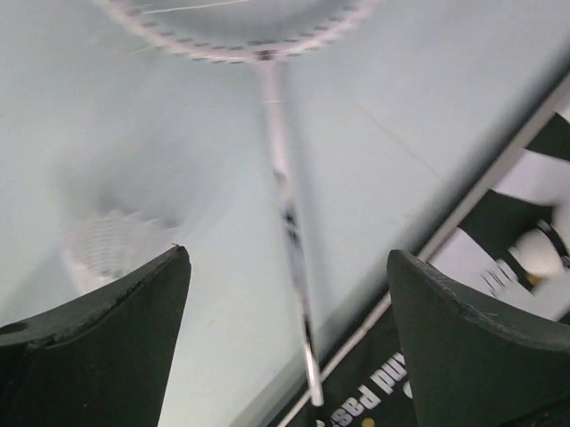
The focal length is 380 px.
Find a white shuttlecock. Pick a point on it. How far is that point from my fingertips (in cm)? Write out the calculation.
Where the fingertips would meet: at (284, 259), depth ~ 14.9 cm
White shuttlecock: at (117, 240), depth ~ 23.1 cm
Ahead = object depth - fingertip depth = 23.1 - 14.9 = 8.2 cm
Right of the fingertips ~ -10.3 cm
Down from the fingertips ~ -0.2 cm
Total distance = sqrt(ahead**2 + right**2 + down**2) = sqrt(8.2**2 + (-10.3)**2 + (-0.2)**2) = 13.2 cm
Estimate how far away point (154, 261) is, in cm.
13.0
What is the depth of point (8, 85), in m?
0.209
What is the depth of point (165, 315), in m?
0.122
